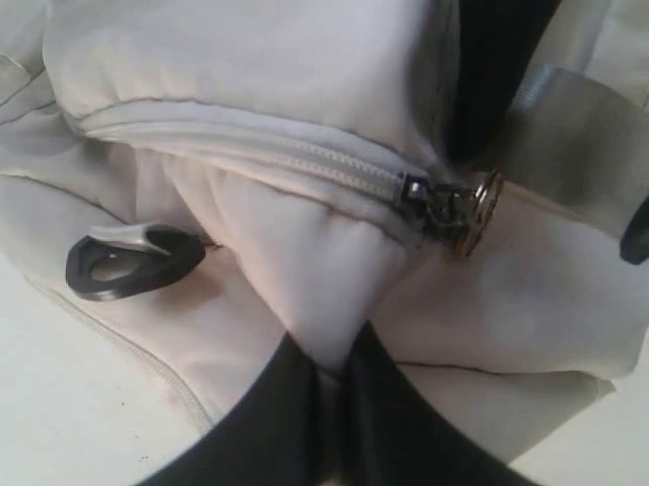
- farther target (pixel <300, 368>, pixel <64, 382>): pixel <64, 382>
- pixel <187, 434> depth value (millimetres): 357
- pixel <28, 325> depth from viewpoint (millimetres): 407
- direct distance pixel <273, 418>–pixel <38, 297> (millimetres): 398
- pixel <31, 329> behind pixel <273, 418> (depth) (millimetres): 330
